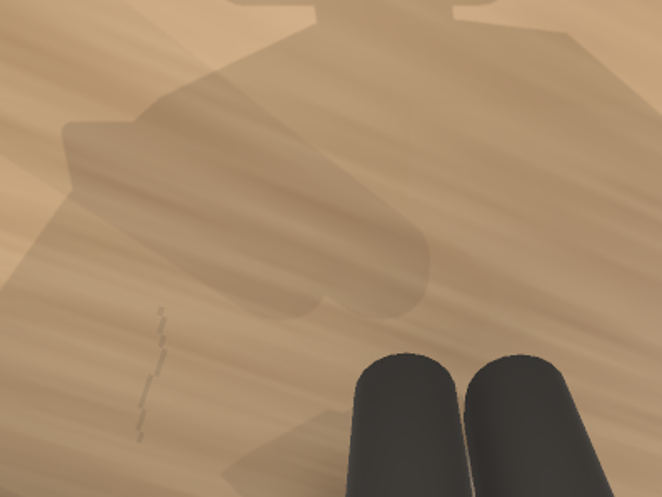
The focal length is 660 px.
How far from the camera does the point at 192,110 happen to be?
3.31 inches

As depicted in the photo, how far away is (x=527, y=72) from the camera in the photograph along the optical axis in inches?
3.11

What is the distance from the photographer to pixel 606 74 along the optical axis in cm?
7.8

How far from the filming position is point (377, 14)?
78 mm

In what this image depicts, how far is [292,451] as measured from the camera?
0.349ft

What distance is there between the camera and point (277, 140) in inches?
3.34

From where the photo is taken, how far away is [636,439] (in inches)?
3.99

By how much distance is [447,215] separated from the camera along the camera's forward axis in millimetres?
87

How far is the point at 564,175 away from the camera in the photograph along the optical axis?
0.08 m
